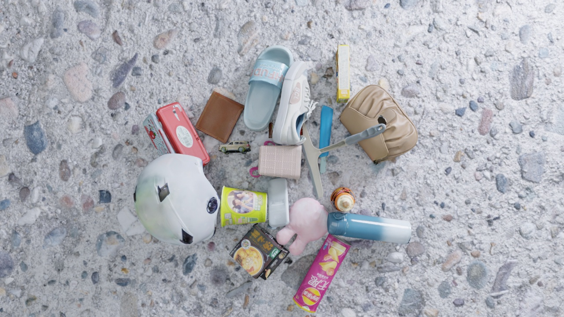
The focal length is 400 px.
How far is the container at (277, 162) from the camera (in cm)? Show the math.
Opposite edges: (258, 161), (301, 161)
Real size ≈ 11.5 cm
Size in the image = 301 - 258 = 43 px
Distance = focal length × real size / size in the image = 400 × 11.5 / 43 = 107.0 cm
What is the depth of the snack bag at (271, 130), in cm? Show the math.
Opposite edges: (268, 130), (302, 130)
Real size ≈ 9.5 cm
Size in the image = 302 - 268 = 34 px
Distance = focal length × real size / size in the image = 400 × 9.5 / 34 = 111.8 cm
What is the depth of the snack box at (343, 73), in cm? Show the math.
Opposite edges: (342, 44), (343, 103)
Real size ≈ 15.7 cm
Size in the image = √((343 - 342)² + (103 - 44)²) = 59 px
Distance = focal length × real size / size in the image = 400 × 15.7 / 59 = 106.4 cm
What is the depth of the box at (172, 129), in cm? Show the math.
Opposite edges: (170, 103), (204, 165)
Real size ≈ 20.1 cm
Size in the image = √((204 - 170)² + (165 - 103)²) = 71 px
Distance = focal length × real size / size in the image = 400 × 20.1 / 71 = 113.2 cm
